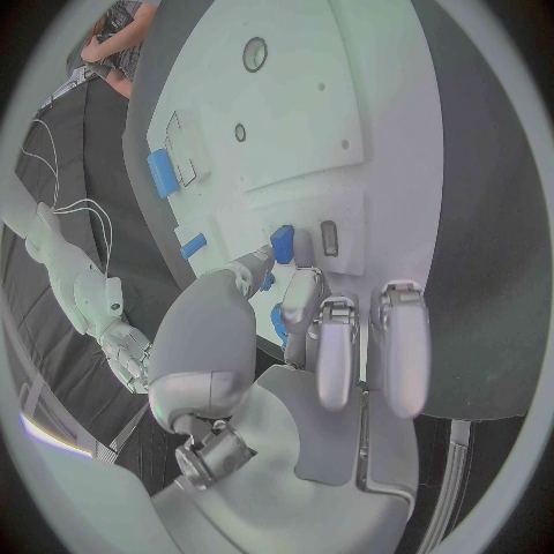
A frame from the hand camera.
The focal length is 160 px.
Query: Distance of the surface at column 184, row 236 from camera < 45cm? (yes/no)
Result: Yes.
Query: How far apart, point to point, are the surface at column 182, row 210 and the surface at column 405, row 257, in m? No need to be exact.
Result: 0.32m.
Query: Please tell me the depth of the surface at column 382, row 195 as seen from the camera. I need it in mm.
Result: 83mm.
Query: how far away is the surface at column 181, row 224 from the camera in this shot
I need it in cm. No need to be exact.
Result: 27cm.
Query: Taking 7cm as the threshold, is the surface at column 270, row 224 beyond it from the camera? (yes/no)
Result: Yes.
